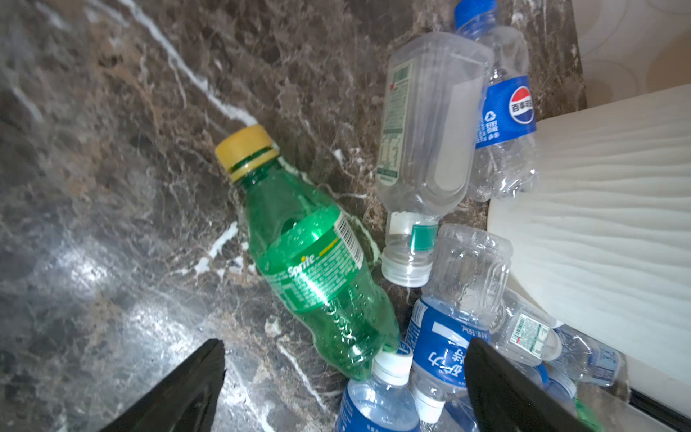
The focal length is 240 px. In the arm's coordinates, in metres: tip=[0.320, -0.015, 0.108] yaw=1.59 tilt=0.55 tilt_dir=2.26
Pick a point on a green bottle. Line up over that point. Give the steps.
Green bottle: at (306, 251)
Spot straight below the gripper: (303, 301)
Error right in the image ~ 0.002 m
Error up in the image ~ 0.028 m
Image right, in the arm's axes = (cos(yaw), sin(yaw)) = (cos(1.59), sin(1.59)) = (-0.019, 1.000)
Image up, in the arm's axes = (-sin(yaw), cos(yaw)) = (-1.000, -0.019)
Move = error right * image right + error up * image up = 0.002 * (-0.019, 1.000) + 0.028 * (-1.000, -0.019) = (-0.028, 0.001) m
Target = tip + move = (0.320, -0.015) + (-0.028, 0.001) = (0.292, -0.014) m
Length of the move = sqrt((-0.028)**2 + 0.001**2) = 0.028 m
Lined up to begin with (within 0.02 m)? 0.028 >= 0.02, so no
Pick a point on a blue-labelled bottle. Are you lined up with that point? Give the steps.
Blue-labelled bottle: at (502, 173)
Spot straight below the gripper: (303, 301)
Error right in the image ~ 0.168 m
Error up in the image ~ 0.069 m
Image right, in the arm's axes = (cos(yaw), sin(yaw)) = (cos(1.59), sin(1.59)) = (-0.019, 1.000)
Image up, in the arm's axes = (-sin(yaw), cos(yaw)) = (-1.000, -0.019)
Move = error right * image right + error up * image up = 0.168 * (-0.019, 1.000) + 0.069 * (-1.000, -0.019) = (-0.072, 0.167) m
Target = tip + move = (0.320, -0.015) + (-0.072, 0.167) = (0.248, 0.152) m
Length of the move = sqrt((-0.072)**2 + 0.167**2) = 0.182 m
Lined up (within 0.02 m)? 0.182 >= 0.02, so no
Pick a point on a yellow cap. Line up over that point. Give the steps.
Yellow cap: at (250, 138)
Spot straight below the gripper: (303, 301)
Error right in the image ~ -0.022 m
Error up in the image ~ 0.085 m
Image right, in the arm's axes = (cos(yaw), sin(yaw)) = (cos(1.59), sin(1.59)) = (-0.019, 1.000)
Image up, in the arm's axes = (-sin(yaw), cos(yaw)) = (-1.000, -0.019)
Move = error right * image right + error up * image up = -0.022 * (-0.019, 1.000) + 0.085 * (-1.000, -0.019) = (-0.085, -0.024) m
Target = tip + move = (0.320, -0.015) + (-0.085, -0.024) = (0.235, -0.039) m
Length of the move = sqrt((-0.085)**2 + (-0.024)**2) = 0.088 m
Lined up to begin with (within 0.02 m)? 0.088 >= 0.02, so no
